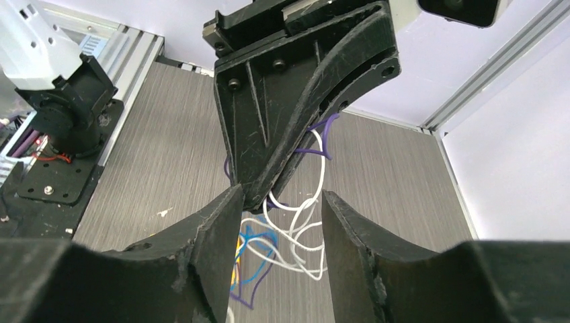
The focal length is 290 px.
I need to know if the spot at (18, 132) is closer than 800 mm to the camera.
yep
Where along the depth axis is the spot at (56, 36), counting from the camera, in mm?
309 mm
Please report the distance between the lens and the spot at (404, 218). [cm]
57.3 cm
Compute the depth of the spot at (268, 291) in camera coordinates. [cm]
41.5 cm
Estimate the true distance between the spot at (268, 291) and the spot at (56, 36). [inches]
15.8 in
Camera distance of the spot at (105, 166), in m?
0.439 m
